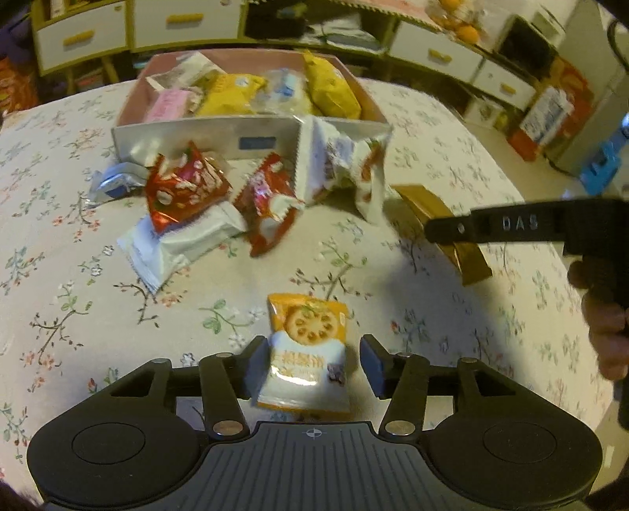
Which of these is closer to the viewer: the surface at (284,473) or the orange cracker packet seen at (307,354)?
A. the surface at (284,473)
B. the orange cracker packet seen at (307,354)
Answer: A
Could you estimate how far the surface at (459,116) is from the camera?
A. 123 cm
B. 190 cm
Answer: A
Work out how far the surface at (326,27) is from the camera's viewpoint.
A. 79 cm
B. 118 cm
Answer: A
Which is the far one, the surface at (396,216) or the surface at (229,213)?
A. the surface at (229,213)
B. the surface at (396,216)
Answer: B
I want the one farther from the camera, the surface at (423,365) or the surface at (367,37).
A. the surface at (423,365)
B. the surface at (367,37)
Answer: B
